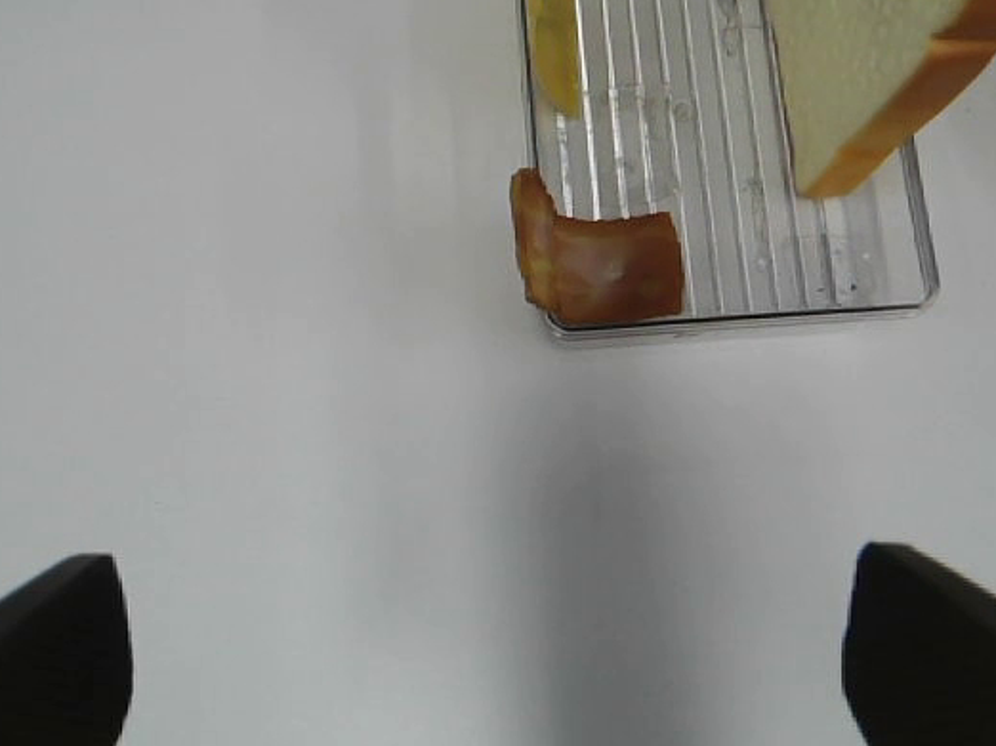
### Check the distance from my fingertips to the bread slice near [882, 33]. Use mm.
261

